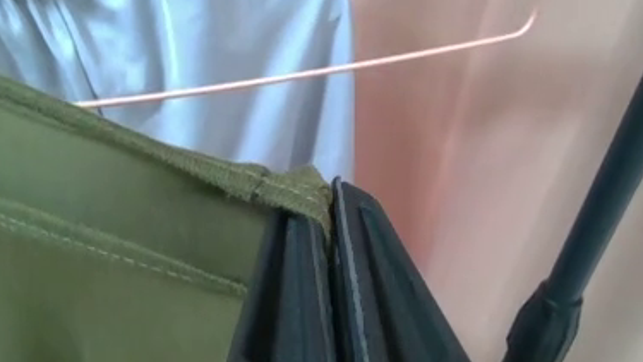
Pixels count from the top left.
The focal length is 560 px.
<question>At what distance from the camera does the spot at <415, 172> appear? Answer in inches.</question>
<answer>Roughly 25.3 inches from the viewpoint.</answer>
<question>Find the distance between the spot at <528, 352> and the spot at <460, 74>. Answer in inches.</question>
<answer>It's about 13.1 inches.</answer>
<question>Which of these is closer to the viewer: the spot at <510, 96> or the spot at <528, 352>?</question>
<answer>Closer: the spot at <528, 352></answer>
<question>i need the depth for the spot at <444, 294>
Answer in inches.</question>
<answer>Approximately 27.8 inches.</answer>
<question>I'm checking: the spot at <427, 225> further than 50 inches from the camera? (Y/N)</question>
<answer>N</answer>
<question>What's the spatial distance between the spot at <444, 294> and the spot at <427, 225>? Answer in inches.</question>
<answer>That's roughly 4.1 inches.</answer>
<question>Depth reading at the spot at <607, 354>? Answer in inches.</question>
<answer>Its depth is about 26.1 inches.</answer>
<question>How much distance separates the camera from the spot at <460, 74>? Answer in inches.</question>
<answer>Estimated at 22.6 inches.</answer>
